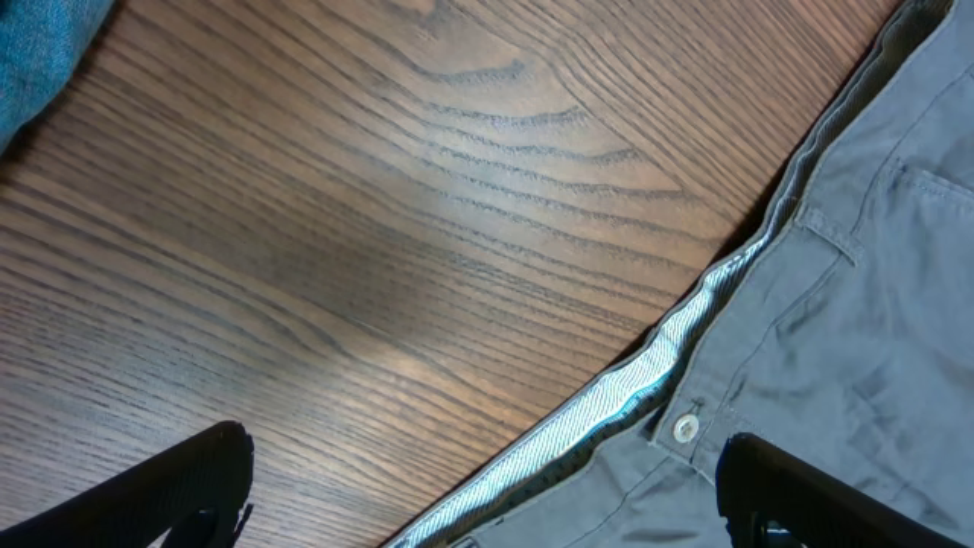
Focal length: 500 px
How far forward until the jaws are level with the blue denim at <49, 28>, in centimeters?

About 7.5 centimetres.

I'd like to know the vertical offset, gripper frame, from my fingers' line to the blue denim at <49, 28>. Give it in centimeters.

7.4 centimetres up.

In the direction the fingers point, how far is the grey shorts at <810, 352> ahead of the jaws, in centimeters?

About 15.5 centimetres.

How far does the grey shorts at <810, 352> sit to either side of the jaws, in centimeters?

17.9 centimetres right.

Relative to the hand, does the blue denim at <49, 28> fall on the left or right?

Left.

